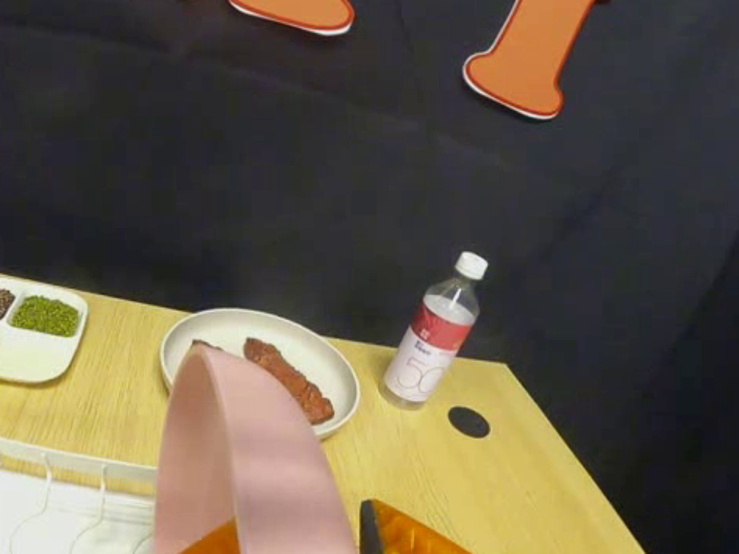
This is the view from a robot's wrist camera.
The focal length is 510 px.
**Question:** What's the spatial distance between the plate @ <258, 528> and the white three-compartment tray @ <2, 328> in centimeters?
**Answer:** 44.0 cm

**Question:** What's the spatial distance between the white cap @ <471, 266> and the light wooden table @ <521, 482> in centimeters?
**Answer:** 25.5 cm

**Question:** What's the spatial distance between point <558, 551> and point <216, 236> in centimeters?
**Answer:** 54.6 cm

